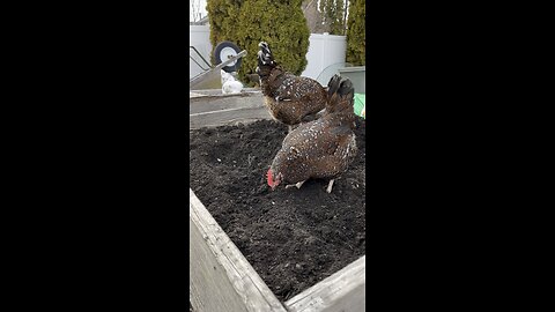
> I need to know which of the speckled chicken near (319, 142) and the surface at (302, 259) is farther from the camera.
The speckled chicken near (319, 142)
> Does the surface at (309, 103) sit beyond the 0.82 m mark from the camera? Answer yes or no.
Yes
